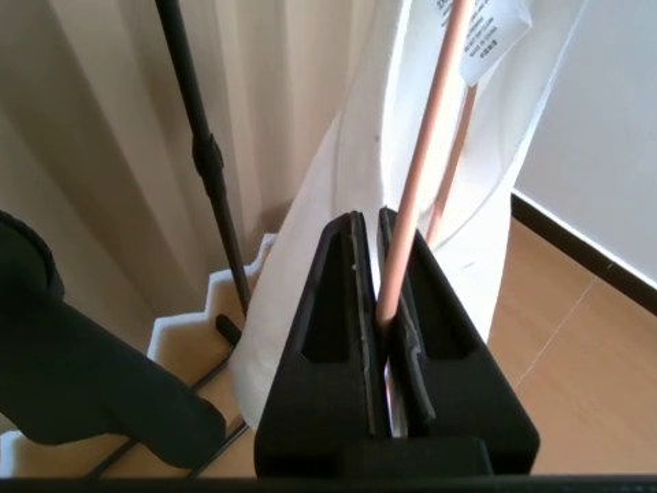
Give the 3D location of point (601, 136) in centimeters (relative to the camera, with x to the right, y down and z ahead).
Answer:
(73.0, -29.5, 115.7)

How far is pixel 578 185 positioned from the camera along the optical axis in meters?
1.286

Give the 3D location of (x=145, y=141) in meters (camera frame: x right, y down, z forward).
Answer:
(-0.320, -0.184, 0.778)

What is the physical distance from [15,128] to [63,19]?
168 millimetres

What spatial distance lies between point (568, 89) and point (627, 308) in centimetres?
68.6

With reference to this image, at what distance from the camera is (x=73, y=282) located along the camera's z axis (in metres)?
0.873

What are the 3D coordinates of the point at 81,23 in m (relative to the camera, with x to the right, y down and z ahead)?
(-0.326, -0.294, 0.584)

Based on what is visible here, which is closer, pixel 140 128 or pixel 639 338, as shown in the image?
pixel 140 128

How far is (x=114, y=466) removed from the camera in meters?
1.066

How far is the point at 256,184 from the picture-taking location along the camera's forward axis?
3.342 feet

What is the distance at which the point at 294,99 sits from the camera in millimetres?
917

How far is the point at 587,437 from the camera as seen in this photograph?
3.623 feet

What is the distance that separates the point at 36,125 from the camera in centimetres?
63.8

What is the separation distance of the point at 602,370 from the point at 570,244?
400 mm

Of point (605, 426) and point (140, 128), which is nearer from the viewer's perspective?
point (140, 128)

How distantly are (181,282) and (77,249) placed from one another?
0.308 meters

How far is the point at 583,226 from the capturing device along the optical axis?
1331mm

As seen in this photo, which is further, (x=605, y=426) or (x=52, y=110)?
(x=605, y=426)

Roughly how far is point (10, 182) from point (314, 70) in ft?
1.872

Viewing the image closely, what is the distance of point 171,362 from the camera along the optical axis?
3.987 ft

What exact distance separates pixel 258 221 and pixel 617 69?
0.956 m
